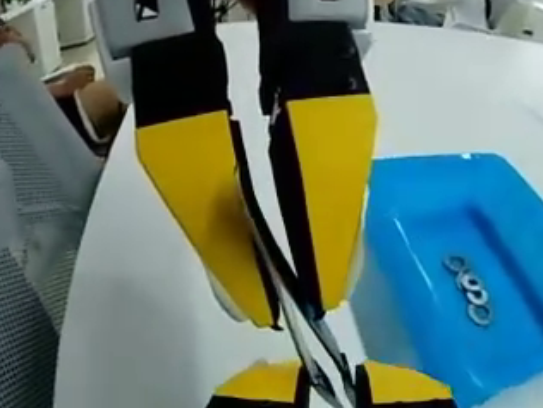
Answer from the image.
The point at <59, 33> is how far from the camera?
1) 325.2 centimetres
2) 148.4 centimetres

1

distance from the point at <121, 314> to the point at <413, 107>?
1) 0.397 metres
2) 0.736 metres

1

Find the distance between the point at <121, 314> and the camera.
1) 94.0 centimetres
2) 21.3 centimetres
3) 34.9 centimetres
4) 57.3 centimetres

2

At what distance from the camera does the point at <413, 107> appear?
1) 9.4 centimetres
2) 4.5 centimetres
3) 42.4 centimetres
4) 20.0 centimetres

3

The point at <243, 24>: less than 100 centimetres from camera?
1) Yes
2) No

1

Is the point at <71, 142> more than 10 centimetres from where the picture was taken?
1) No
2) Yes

2

